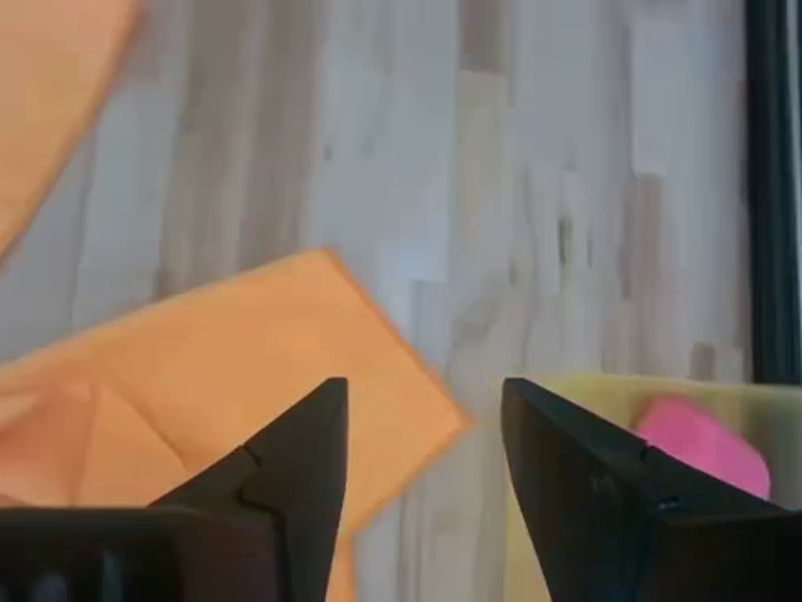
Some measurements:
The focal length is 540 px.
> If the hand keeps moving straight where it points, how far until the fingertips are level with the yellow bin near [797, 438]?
186 millimetres
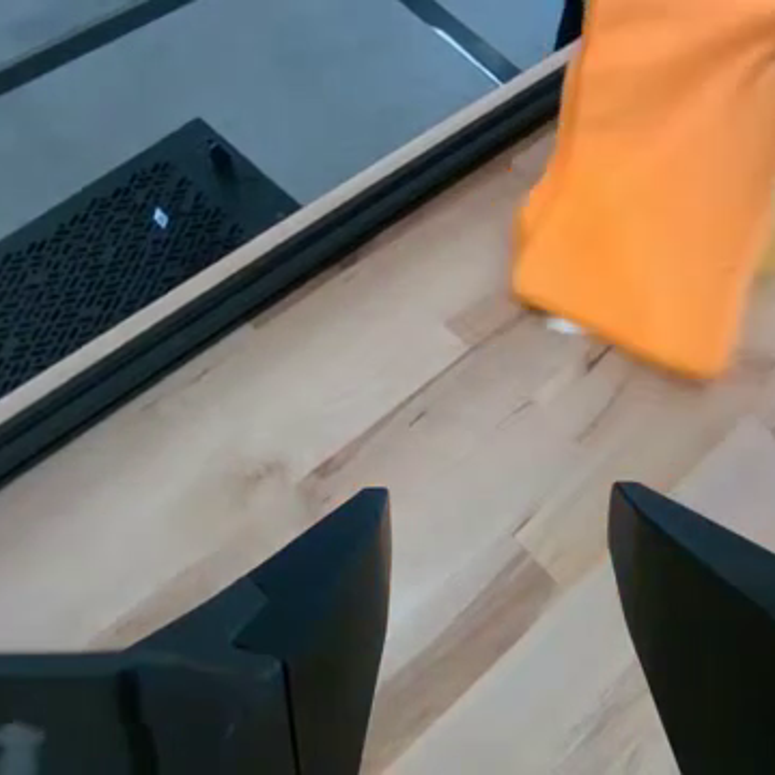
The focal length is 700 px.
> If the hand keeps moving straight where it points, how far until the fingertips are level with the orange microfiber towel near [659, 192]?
305 millimetres
